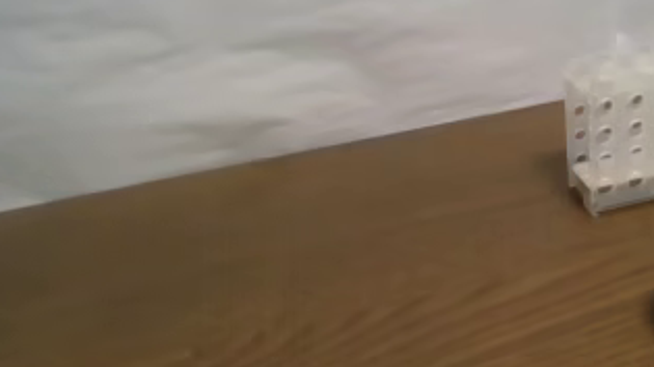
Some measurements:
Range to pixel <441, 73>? About 62.1 centimetres.
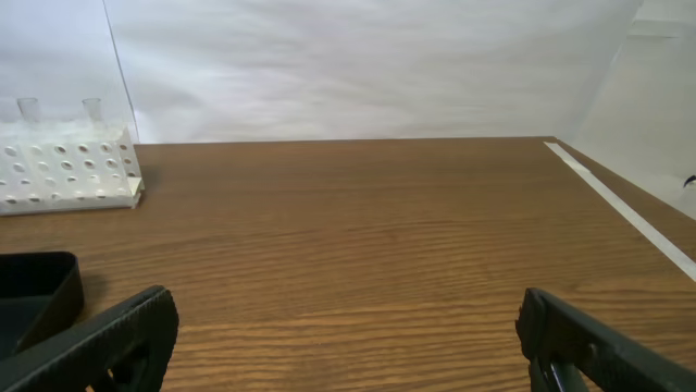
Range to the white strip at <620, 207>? About 50.4 centimetres.
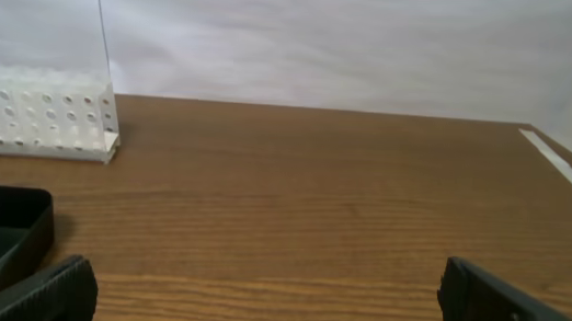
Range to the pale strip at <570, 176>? About 55.6 centimetres.
